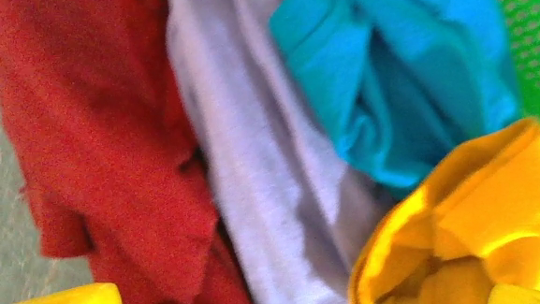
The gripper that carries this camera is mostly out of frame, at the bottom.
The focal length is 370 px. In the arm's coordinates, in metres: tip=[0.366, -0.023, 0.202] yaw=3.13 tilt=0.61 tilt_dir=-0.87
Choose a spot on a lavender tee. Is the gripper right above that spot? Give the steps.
Lavender tee: pixel (253, 186)
Spot straight below the gripper: (370, 245)
Gap right in the image ≈ -0.046 m
Gap up in the image ≈ 0.025 m
Image right, in the arm's axes = (cos(yaw), sin(yaw)) = (cos(3.13), sin(3.13)) = (-1.000, 0.012)
Image up, in the arm's axes = (-sin(yaw), cos(yaw)) = (-0.012, -1.000)
Move = gap right × image right + gap up × image up = -0.046 × (-1.000, 0.012) + 0.025 × (-0.012, -1.000) = (0.046, -0.026) m
Target = tip + move = (0.366, -0.023) + (0.046, -0.026) = (0.412, -0.049) m
Length of the move = √(0.046² + (-0.026)²) = 0.053 m
Lined up (within 0.02 m)? 0.053 ≥ 0.02, so no
